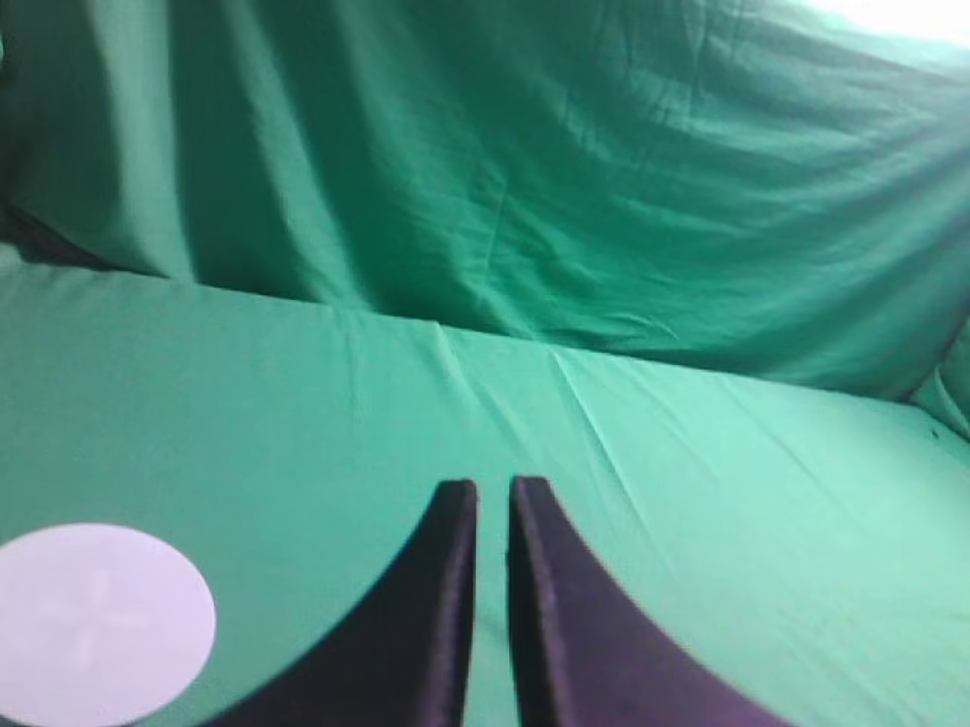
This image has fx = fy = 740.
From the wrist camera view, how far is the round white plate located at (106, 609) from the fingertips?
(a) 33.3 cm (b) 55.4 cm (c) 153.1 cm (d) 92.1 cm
a
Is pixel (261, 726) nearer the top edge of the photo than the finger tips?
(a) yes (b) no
b
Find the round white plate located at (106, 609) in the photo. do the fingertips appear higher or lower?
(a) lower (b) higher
b
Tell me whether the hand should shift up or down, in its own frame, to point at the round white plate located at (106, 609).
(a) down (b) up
a
